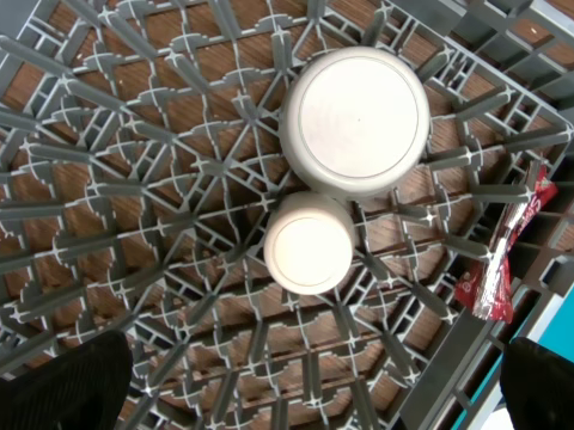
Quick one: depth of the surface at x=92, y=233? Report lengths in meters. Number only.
0.369
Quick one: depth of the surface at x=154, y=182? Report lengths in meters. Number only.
0.353
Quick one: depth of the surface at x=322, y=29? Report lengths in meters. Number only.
0.342
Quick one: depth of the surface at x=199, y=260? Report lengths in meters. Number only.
0.346
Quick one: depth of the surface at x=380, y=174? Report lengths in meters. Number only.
0.265
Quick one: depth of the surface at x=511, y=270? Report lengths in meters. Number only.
0.326
